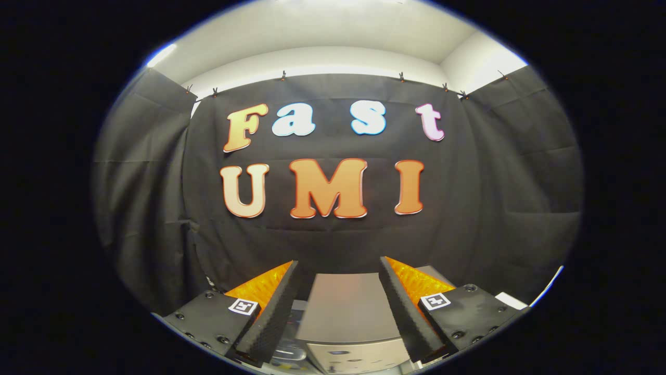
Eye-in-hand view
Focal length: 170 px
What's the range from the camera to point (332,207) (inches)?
29.1 inches
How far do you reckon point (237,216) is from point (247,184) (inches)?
8.0 inches
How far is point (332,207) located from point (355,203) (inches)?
4.1 inches
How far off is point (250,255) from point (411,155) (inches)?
40.5 inches
